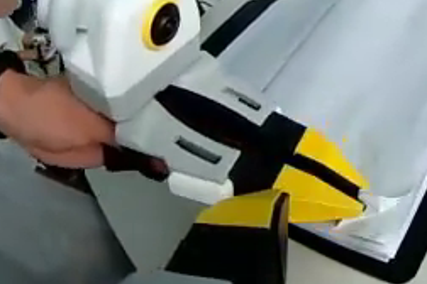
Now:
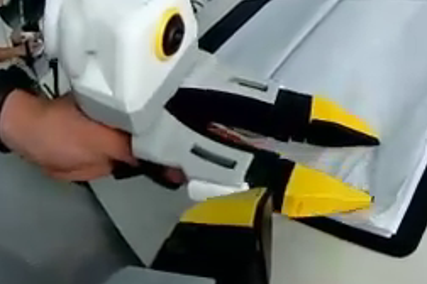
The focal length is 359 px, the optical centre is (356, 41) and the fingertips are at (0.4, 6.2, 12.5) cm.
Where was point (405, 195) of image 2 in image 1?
[408, 211]
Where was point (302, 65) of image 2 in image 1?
[305, 67]
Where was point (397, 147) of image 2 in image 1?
[401, 155]
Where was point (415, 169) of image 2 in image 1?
[421, 180]
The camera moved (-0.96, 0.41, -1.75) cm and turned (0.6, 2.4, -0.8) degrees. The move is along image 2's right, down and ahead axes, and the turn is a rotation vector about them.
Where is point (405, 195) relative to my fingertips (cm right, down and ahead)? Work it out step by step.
Match in image 1: (408, 211)
Lens distortion: too large to triangulate
Depth ~ 18.0 cm
Right of the camera ~ 2.7 cm
Down from the camera ~ 8.3 cm
Offset = (right, down, depth) - fingertips = (2.7, 8.3, 18.0) - (0.4, 6.2, 12.5) = (2.3, 2.1, 5.5) cm
Between the fingers? no
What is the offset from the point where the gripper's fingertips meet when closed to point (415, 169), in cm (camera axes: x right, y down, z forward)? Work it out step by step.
Match in image 1: (421, 180)
Lens distortion: too large to triangulate
Depth ~ 19.1 cm
Right of the camera ~ 3.3 cm
Down from the camera ~ 7.2 cm
Offset = (right, down, depth) - fingertips = (3.3, 7.2, 19.1) - (0.4, 6.2, 12.5) = (2.9, 1.0, 6.6) cm
Between the fingers? no
